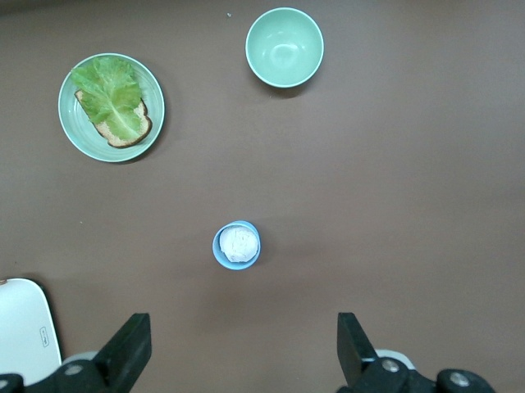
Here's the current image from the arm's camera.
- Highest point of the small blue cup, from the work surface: 10 cm
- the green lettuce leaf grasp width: 11 cm
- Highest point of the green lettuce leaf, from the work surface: 4 cm
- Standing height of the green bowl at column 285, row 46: 4 cm
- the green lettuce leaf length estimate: 16 cm
